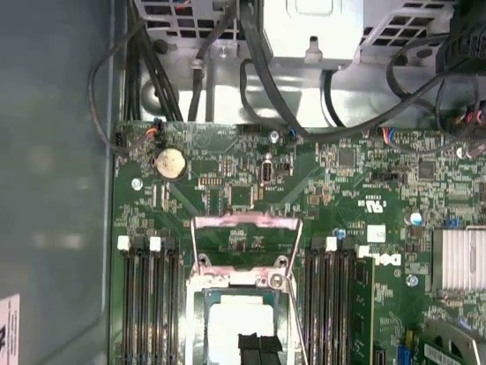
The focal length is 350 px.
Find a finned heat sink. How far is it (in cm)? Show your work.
Location: (468, 258)
Edges: (471, 289), (473, 229)
Size in the image = sqrt((473 - 471)**2 + (289 - 229)**2) = 60 px
True size ~ 4.1 cm
Depth = focal length * true size / size in the image = 350 * 4.1 / 60 = 23.9 cm
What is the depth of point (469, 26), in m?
0.176
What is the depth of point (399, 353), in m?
0.245
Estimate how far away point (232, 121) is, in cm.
25.9
